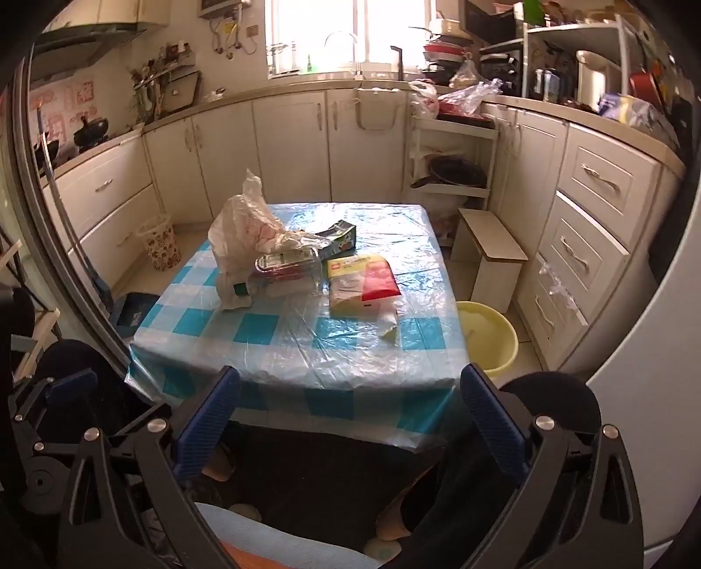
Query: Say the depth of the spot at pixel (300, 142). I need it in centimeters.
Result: 114.7 cm
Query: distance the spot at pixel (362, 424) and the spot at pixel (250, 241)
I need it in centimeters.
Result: 30.3 cm
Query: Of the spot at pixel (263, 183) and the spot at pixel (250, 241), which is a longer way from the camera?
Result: the spot at pixel (263, 183)
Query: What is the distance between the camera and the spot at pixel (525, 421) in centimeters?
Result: 6.7 cm
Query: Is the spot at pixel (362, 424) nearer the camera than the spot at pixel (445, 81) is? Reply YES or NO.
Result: YES
